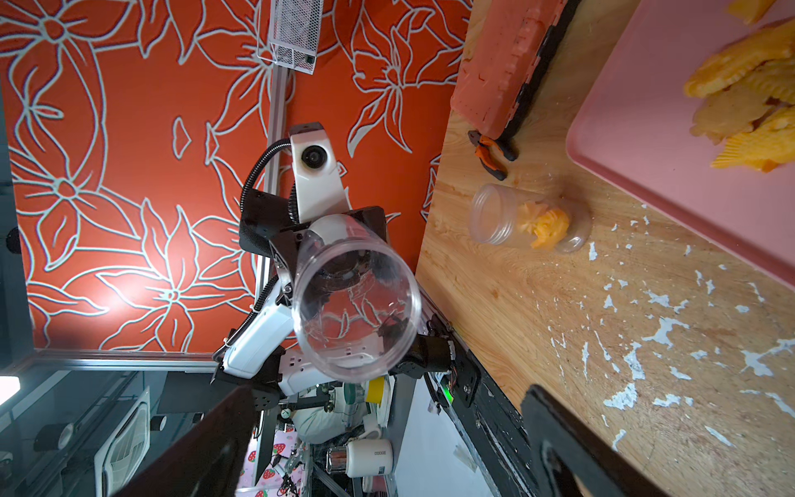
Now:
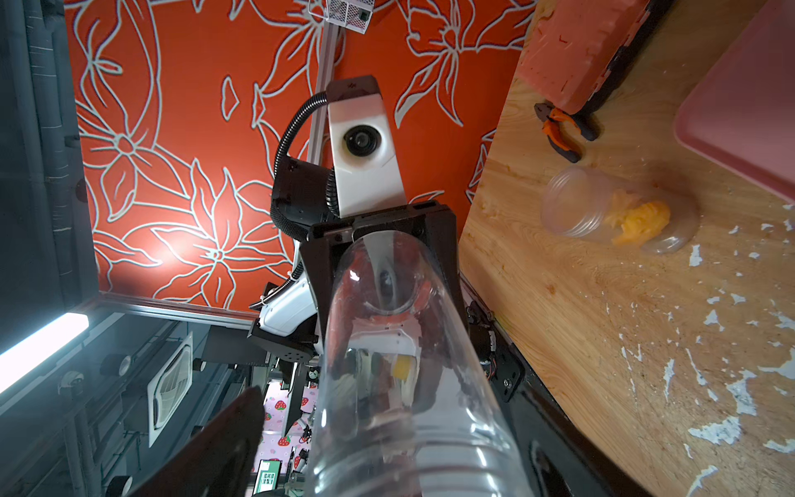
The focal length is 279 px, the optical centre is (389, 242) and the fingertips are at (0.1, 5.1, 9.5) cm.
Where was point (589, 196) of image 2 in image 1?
[500, 208]
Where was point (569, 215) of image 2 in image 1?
[489, 226]
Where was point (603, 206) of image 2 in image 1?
[512, 216]
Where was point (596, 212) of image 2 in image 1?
[507, 221]
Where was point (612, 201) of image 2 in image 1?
[522, 211]
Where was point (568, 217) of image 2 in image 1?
[488, 228]
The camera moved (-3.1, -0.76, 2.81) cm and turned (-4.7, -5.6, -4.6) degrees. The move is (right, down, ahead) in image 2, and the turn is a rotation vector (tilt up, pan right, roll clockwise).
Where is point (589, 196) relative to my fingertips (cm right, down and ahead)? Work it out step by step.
Match in image 1: (500, 208)
Lens distortion: small
Without the rotation = (500, 208) rotated by (4.7, 5.6, 4.6) degrees = (538, 193)
Parallax in x = 538 - 589 = -51 px
Pixels from centre = 538 - 389 = 149 px
Depth = (focal length * move right - pixels from centre * move ahead) / parallax = (279 * (-3.1) - 149 * 2.81) / (-51) = (-864.9 - 418.69) / (-51) = -1283.59 / (-51) = 25.2 cm
Right of the camera: about 18.2 cm
Down from the camera: about -3.9 cm
Offset = (right, down, depth) - fingertips = (18.2, -3.9, 25.2) - (0.1, 5.1, 9.5) = (18.1, -9.0, 15.7) cm
Between the fingers? no
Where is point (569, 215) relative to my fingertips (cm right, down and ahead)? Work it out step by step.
Match in image 1: (489, 226)
Lens distortion: small
Without the rotation = (489, 226) rotated by (4.7, 5.6, 4.6) degrees = (524, 211)
Parallax in x = 524 - 569 = -45 px
Pixels from centre = 524 - 389 = 135 px
Depth = (focal length * move right - pixels from centre * move ahead) / parallax = (279 * (-3.1) - 135 * 2.81) / (-45) = (-864.9 - 379.35) / (-45) = -1244.25 / (-45) = 27.6 cm
Right of the camera: about 17.9 cm
Down from the camera: about -2.4 cm
Offset = (right, down, depth) - fingertips = (17.9, -2.4, 27.6) - (0.1, 5.1, 9.5) = (17.8, -7.5, 18.1) cm
Between the fingers? no
